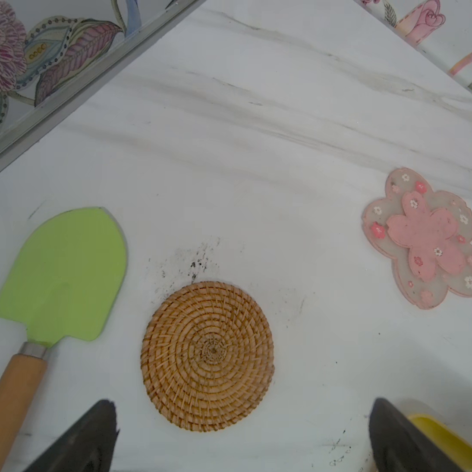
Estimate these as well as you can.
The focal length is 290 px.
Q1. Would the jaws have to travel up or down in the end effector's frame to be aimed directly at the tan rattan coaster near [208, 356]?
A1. down

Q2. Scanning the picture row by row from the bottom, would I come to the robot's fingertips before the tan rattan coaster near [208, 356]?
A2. yes

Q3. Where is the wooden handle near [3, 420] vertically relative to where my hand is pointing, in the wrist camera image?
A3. down by 0.074 m

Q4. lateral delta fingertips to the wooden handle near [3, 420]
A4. left by 0.142 m

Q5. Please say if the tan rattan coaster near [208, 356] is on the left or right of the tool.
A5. left

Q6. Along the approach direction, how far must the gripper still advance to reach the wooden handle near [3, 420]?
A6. 0.053 m

